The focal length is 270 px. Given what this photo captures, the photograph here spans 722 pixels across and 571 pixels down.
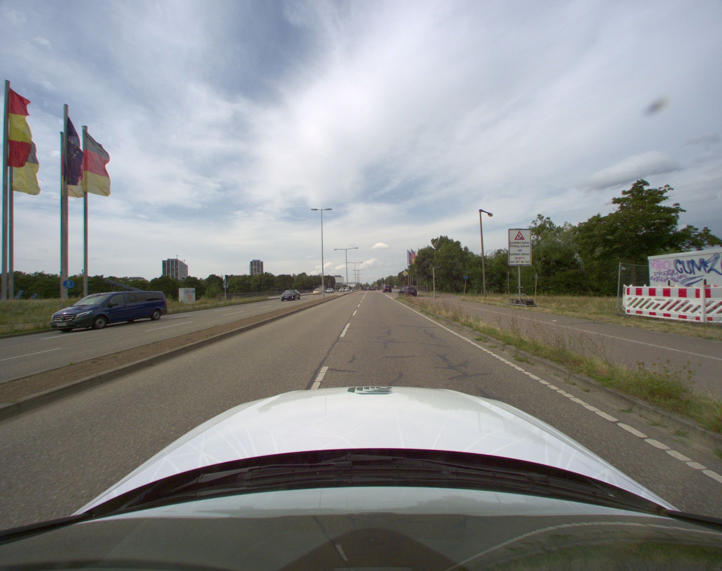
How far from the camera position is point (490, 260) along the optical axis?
37.5m

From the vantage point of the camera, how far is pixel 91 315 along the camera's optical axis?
44.0 feet

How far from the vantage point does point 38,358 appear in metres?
6.99

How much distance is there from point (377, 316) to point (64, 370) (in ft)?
34.7

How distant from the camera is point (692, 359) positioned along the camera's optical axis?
4672 millimetres

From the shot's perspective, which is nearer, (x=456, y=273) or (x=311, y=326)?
(x=311, y=326)

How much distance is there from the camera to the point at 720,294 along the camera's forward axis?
714 cm

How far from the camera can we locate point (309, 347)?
23.1 feet

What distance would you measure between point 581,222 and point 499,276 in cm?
1088

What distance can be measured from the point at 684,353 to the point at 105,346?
14.2 meters

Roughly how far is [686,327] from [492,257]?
3209 centimetres

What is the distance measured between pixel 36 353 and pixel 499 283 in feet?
139

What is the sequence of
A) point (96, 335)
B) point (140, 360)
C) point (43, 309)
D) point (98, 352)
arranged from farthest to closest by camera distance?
point (43, 309), point (96, 335), point (98, 352), point (140, 360)

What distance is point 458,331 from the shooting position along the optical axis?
9.06 m

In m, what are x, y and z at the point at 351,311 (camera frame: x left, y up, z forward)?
(0.86, -1.66, 16.35)

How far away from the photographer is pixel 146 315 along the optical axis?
16299 mm

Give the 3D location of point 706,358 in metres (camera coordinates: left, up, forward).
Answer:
(-5.90, -1.27, 4.68)

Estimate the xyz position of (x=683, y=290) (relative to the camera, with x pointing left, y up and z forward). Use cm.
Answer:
(-909, -19, 775)

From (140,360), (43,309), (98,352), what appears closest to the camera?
(140,360)

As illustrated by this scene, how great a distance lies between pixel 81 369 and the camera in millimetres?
4918

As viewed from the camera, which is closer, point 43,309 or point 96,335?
point 96,335

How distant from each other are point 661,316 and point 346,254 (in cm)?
5765
